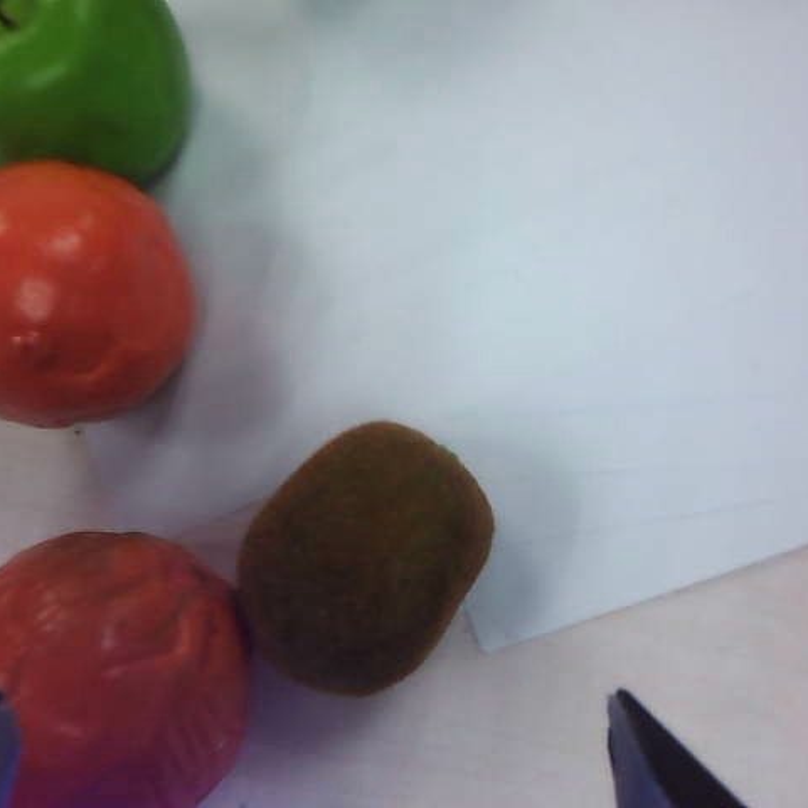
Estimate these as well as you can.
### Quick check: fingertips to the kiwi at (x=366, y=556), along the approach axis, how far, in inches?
Around 2.9 inches forward.

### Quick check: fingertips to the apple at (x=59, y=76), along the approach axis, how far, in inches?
Around 6.6 inches forward.

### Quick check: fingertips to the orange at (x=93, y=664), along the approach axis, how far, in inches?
Around 2.0 inches forward.

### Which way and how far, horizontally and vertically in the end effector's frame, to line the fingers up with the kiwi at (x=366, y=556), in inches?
The sideways and vertical offset from the gripper's axis to the kiwi at (x=366, y=556) is 0.2 inches right and 1.8 inches down.

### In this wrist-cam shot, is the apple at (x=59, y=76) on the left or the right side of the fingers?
My answer: left.

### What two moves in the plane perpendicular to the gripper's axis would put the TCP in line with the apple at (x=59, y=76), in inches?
Move the gripper 3.3 inches left and 1.8 inches up.

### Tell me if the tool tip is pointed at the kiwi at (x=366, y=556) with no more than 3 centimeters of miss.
no

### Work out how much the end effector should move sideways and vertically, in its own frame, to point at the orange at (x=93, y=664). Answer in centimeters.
Move 5.5 centimeters left and 5.6 centimeters down.

